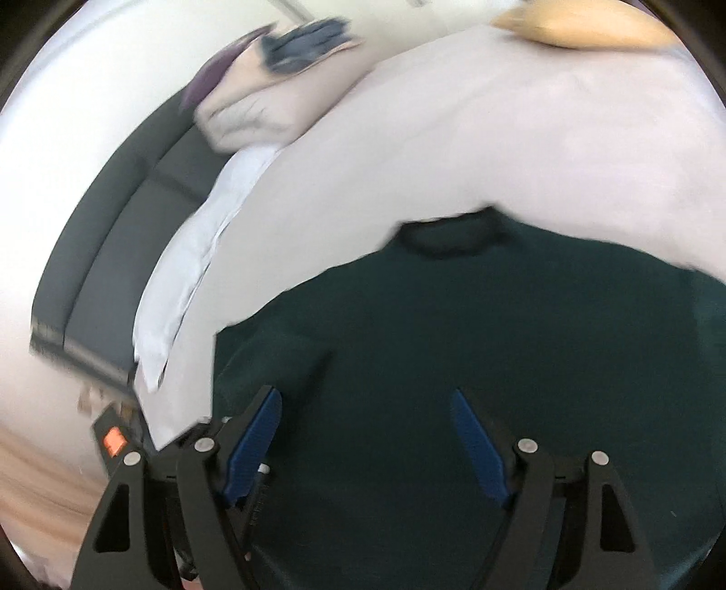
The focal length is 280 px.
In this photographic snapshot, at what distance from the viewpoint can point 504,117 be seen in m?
0.262

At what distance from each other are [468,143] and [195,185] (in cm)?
129.2

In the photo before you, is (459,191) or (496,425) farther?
(459,191)

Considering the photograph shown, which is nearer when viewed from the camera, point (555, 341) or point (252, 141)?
point (555, 341)

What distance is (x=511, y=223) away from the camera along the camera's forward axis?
0.194m

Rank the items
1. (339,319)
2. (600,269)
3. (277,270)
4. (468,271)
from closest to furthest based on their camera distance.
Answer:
(600,269) < (468,271) < (339,319) < (277,270)

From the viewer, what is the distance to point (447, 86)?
399 millimetres

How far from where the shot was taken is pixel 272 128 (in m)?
0.835

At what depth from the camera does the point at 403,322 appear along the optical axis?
21.1cm

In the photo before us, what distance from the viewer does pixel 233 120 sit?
849mm

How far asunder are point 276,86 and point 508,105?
2.802ft

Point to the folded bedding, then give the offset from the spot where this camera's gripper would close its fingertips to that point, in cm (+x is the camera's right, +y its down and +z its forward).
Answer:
[268,97], offset (-34.1, -80.7, 60.8)

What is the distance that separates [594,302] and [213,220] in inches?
40.51

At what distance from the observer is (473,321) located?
0.577 ft

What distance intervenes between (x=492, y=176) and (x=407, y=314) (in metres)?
0.170

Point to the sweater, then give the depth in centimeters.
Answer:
(477, 341), 16.8 centimeters

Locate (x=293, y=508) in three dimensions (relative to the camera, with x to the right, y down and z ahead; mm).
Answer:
(-55, 152, 175)

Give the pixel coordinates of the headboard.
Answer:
(113, 231)

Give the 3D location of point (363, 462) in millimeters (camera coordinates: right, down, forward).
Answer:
(0, 102, 173)

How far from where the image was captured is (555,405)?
0.389ft

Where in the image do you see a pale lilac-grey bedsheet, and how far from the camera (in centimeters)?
[521,150], 22.5 centimeters
